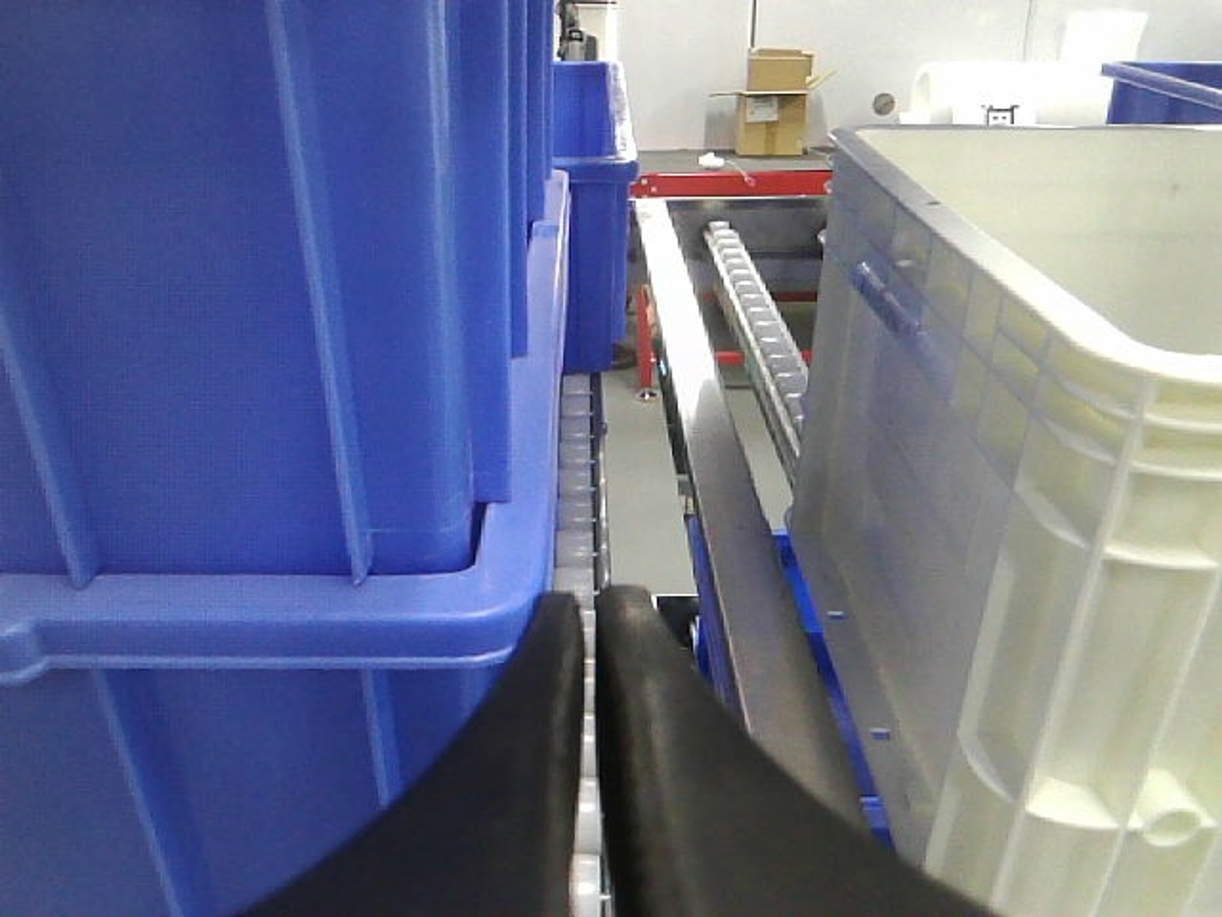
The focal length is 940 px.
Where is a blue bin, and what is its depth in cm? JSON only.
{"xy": [600, 262], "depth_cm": 67.8}
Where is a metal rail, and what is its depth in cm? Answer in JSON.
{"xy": [770, 686], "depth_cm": 38.5}
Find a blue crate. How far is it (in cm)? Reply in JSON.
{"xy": [205, 730], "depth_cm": 23.7}
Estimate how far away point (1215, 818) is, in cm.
25.3
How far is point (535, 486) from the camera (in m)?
0.26
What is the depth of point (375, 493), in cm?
22.1
